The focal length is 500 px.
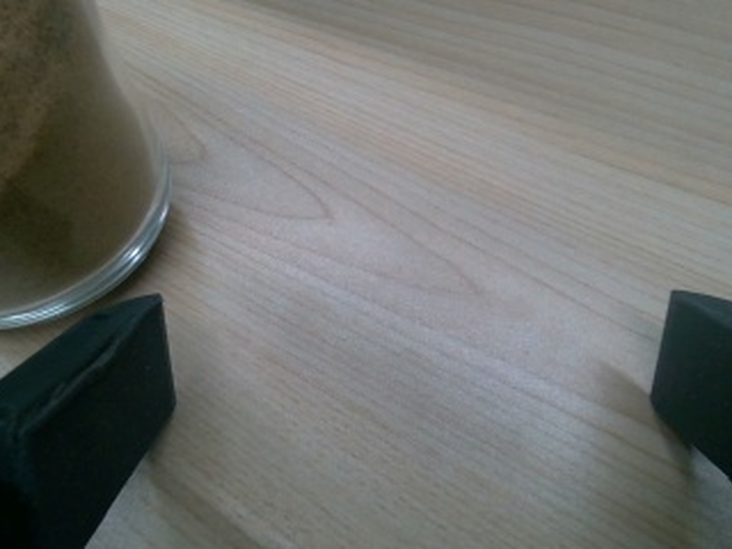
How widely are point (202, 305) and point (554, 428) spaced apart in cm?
9.3

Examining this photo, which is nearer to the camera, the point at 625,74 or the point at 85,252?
the point at 85,252

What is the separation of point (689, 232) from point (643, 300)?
1.20 inches

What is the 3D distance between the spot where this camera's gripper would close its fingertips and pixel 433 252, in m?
0.03

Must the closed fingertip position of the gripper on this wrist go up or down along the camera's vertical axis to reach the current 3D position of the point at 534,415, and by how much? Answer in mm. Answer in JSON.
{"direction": "down", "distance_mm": 26}

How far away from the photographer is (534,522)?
10.4 centimetres

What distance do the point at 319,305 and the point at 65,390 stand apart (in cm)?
7.6

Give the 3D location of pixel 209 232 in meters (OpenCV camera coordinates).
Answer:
(-0.046, -0.013, 0.146)

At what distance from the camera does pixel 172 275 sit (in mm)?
138

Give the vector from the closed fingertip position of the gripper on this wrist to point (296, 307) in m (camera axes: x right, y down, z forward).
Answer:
(-0.027, 0.002, 0.020)

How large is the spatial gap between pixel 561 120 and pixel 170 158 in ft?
0.44

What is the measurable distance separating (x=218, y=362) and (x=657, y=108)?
168 mm

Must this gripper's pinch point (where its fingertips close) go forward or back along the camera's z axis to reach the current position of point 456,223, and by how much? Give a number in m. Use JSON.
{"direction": "forward", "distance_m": 0.035}

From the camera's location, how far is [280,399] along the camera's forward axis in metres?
0.12

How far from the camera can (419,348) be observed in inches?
4.94

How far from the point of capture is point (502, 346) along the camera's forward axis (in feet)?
0.41

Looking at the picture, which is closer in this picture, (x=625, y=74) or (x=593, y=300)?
(x=593, y=300)

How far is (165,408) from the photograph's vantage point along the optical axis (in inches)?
3.92

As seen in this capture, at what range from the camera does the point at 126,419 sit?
76mm

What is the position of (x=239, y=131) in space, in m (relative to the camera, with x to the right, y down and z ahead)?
(-0.043, -0.049, 0.169)

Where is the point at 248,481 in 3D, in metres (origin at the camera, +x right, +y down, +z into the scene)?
(-0.026, 0.045, 0.108)

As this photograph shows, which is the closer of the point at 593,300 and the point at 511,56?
the point at 593,300

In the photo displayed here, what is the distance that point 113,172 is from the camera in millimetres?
117

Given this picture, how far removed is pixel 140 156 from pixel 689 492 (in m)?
0.15

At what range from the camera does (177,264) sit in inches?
5.52
